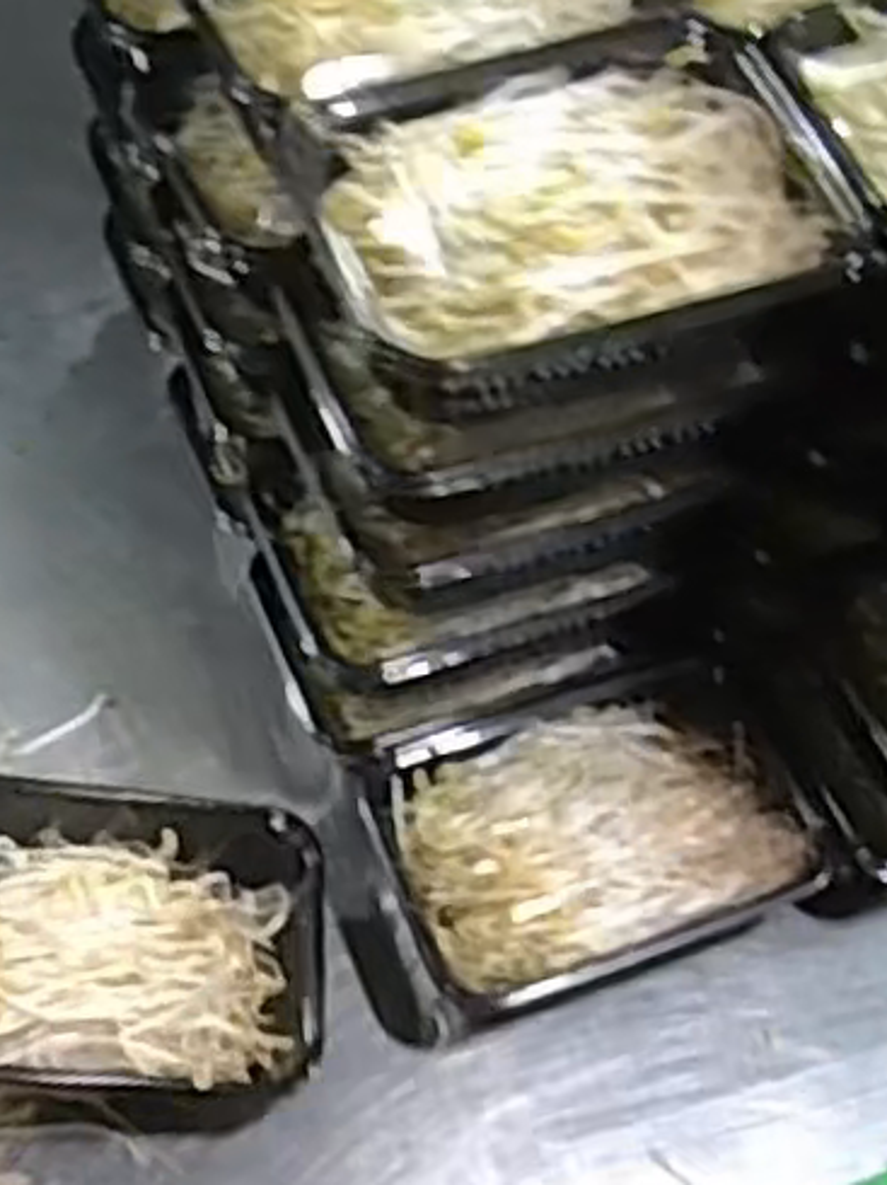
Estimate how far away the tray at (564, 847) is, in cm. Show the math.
Opposite edges: (341, 930), (781, 758)
Actual size: about 20.8 cm
Size in the image = sqrt((781 - 341)^2 + (930 - 758)^2) = 472 px
Focal length: about 1580 px
Distance from the camera = focal length * actual size / size in the image = 1580 * 20.8 / 472 = 69.6 cm
